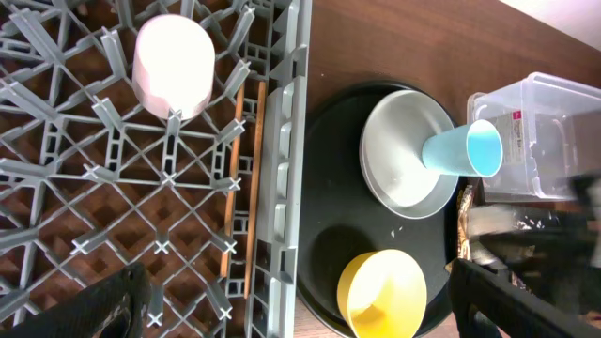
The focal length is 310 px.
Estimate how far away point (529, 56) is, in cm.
62.5
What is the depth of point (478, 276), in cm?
8.1
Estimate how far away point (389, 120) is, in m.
0.45
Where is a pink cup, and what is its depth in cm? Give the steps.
Location: (174, 66)
Edge pixels: (134, 64), (213, 70)
Size in the image = √((213 - 134)² + (70 - 64)²) = 79 px
Real size ≈ 6.1 cm
Distance from the camera = focal length × real size / size in the image = 310 × 6.1 / 79 = 23.9 cm
